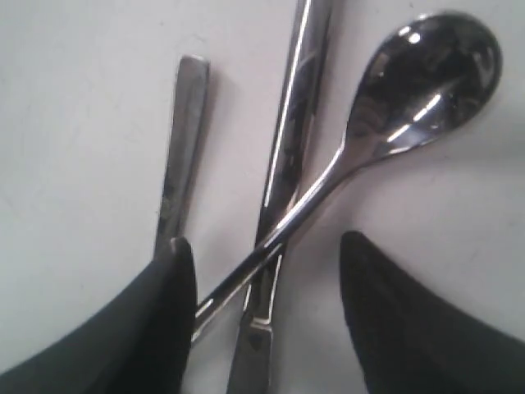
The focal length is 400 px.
With pixel x growing to the right, is the x of the knife at 287,157 minus the x of the spoon at 426,66 negative or positive?
Negative
Tapping the knife at 287,157 on its left side as the camera sees it: will that move the knife at 287,157 away from the spoon at 426,66?
No
Sweeping upward from the bottom border of the picture, would the knife at 287,157 be reached after the spoon at 426,66?
No
